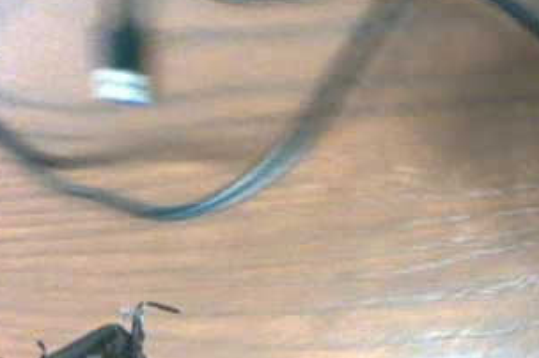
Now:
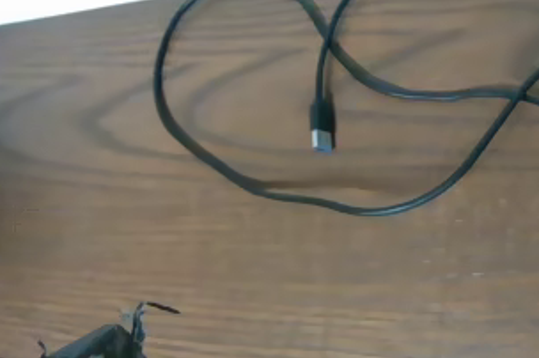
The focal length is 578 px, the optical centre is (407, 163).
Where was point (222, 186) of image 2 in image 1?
[12, 170]
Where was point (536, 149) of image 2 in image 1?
[454, 68]
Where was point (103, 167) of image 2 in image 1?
out of view
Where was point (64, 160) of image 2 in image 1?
out of view
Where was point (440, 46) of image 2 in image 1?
out of view
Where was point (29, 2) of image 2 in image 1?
out of view
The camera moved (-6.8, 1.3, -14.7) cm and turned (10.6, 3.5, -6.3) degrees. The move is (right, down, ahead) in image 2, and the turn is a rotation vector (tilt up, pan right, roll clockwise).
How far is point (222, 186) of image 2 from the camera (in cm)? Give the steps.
Same point in image 1: (12, 170)
Lens distortion: small
Without the rotation = (12, 170) rotated by (-10.6, -3.5, 6.3) degrees = (-52, 233)
Parallax in x = -52 − 222 = -274 px
Pixels from centre = -52 − 407 = -459 px
Depth = (focal length × move right − pixels from centre × move ahead) ÷ parallax = (578 × (-6.8) − (-459) × (-14.7)) ÷ (-274) = (-3930.4 − 6747.3) ÷ (-274) = -10677.7 ÷ (-274) = 39.0 cm
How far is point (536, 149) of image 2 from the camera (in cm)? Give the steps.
Same point in image 1: (454, 68)
Lens distortion: small
Without the rotation = (454, 68) rotated by (-10.6, -3.5, 6.3) degrees = (422, 179)
Parallax in x = 422 − 536 = -114 px
Pixels from centre = 422 − 407 = 15 px
Depth = (focal length × move right − pixels from centre × move ahead) ÷ parallax = (578 × (-6.8) − 15 × (-14.7)) ÷ (-114) = (-3930.4 − (-220.5)) ÷ (-114) = -3709.9 ÷ (-114) = 32.5 cm
